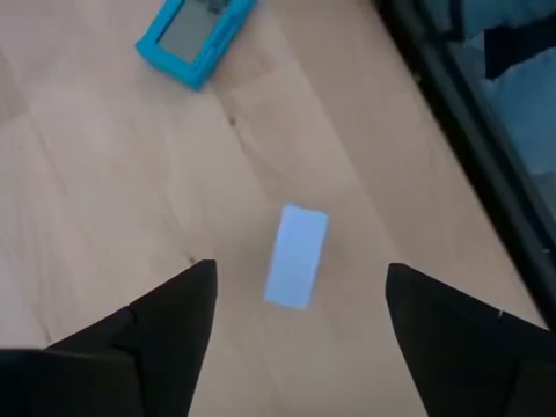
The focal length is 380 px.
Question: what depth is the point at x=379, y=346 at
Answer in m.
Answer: 0.189 m.

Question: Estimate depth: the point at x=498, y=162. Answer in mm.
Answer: 191 mm.

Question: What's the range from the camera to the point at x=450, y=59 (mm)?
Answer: 192 mm.

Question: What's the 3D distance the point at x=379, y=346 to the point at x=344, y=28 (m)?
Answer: 0.166 m.

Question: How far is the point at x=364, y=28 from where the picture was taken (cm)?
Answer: 20.0 cm.

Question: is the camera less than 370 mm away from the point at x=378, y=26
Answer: Yes.

